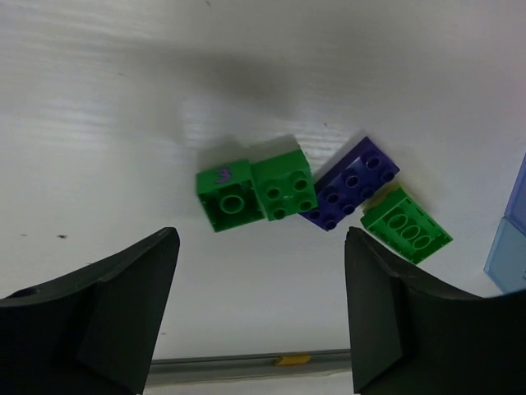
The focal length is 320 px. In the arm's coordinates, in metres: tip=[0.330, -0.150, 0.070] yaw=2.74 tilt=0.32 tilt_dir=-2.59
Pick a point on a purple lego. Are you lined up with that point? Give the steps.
Purple lego: pixel (349, 183)
Spot straight below the gripper: (239, 192)
Error right in the image ≈ 0.069 m
Error up in the image ≈ -0.007 m, after correcting for the viewing angle (in raw pixels, the point is above the landing spot)
Image right, in the arm's axes = (cos(yaw), sin(yaw)) = (cos(2.74), sin(2.74)) = (-0.920, 0.391)
Image up, in the arm's axes = (-sin(yaw), cos(yaw)) = (-0.391, -0.920)
Move = error right * image right + error up * image up = 0.069 * (-0.920, 0.391) + (-0.007) * (-0.391, -0.920) = (-0.061, 0.033) m
New position = tip + move = (0.330, -0.150) + (-0.061, 0.033) = (0.269, -0.117) m
Length of the move = sqrt((-0.061)^2 + 0.033^2) = 0.069 m
Lined up (within 0.02 m)? 0.069 >= 0.02, so no
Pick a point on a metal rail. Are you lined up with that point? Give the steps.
Metal rail: pixel (247, 366)
Spot straight below the gripper: (239, 192)
Error right in the image ≈ 0.003 m
Error up in the image ≈ -0.252 m
Image right, in the arm's axes = (cos(yaw), sin(yaw)) = (cos(2.74), sin(2.74)) = (-0.920, 0.391)
Image up, in the arm's axes = (-sin(yaw), cos(yaw)) = (-0.391, -0.920)
Move = error right * image right + error up * image up = 0.003 * (-0.920, 0.391) + (-0.252) * (-0.391, -0.920) = (0.096, 0.233) m
New position = tip + move = (0.330, -0.150) + (0.096, 0.233) = (0.426, 0.083) m
Length of the move = sqrt(0.096^2 + 0.233^2) = 0.252 m
Lined up (within 0.02 m)? 0.252 >= 0.02, so no
